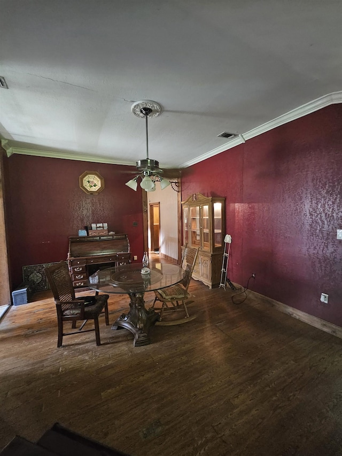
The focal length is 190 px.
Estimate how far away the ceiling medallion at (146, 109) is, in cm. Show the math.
Edge pixels: (131, 109), (162, 109)
True span ≈ 38.4 cm
Span in pixels = 162 - 131 = 31 px
Depth = focal length × true span / span in pixels = 190 × 38.4 / 31 = 235.4 cm
